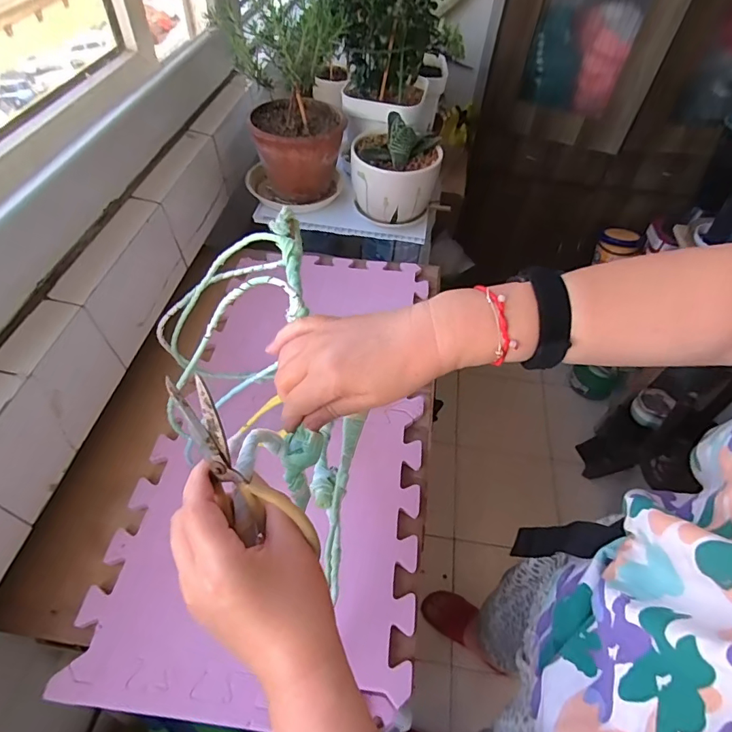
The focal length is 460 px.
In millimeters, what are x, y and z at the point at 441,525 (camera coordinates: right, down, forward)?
(210, 442, 1269)

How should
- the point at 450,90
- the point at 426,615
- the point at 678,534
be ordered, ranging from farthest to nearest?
the point at 450,90, the point at 426,615, the point at 678,534

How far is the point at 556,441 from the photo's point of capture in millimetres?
1512

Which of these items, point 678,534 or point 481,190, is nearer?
point 678,534

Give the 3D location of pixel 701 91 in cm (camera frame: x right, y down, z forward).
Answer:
(104.0, -85.2, 141.9)

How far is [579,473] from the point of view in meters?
1.481

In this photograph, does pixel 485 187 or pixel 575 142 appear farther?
pixel 485 187

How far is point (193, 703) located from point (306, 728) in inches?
8.32

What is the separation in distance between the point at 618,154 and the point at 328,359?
1450 mm

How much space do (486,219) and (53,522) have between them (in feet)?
4.910

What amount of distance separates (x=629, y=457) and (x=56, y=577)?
55.96 inches

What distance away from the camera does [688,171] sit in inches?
55.26

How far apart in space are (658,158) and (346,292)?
3.926ft

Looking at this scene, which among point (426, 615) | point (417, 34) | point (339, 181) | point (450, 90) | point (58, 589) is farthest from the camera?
point (450, 90)

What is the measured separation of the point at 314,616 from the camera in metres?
0.259

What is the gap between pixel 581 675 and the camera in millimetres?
278

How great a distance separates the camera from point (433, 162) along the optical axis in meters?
0.713

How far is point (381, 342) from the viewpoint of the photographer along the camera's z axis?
0.317 metres

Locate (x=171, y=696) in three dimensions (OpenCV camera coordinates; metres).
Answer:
(-0.163, 0.278, 0.385)

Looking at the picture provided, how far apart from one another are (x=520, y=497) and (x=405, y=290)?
101.6 cm

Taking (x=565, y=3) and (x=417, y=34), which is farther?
(x=565, y=3)

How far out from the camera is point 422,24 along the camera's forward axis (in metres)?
0.714

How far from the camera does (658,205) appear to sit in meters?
1.536
